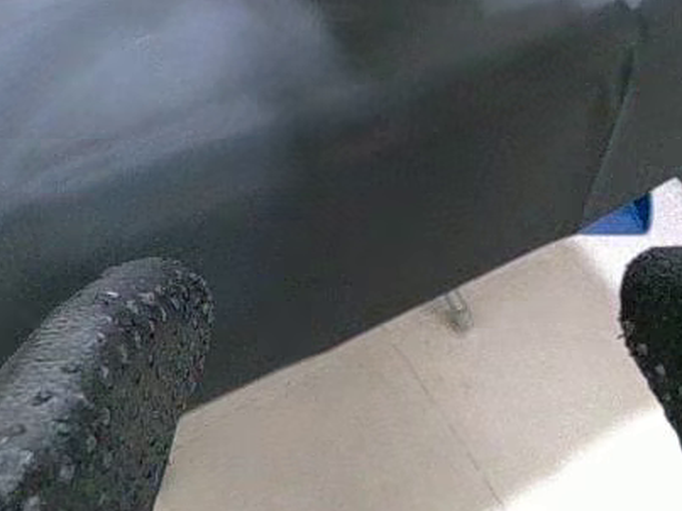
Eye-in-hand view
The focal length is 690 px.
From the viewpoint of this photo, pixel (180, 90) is 19.4 cm away.
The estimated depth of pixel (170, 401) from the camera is 8.6 cm.
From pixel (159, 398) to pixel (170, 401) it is 0.3 cm.
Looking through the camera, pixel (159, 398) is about 8.3 cm away.
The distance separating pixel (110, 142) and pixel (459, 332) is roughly 78.6 cm.
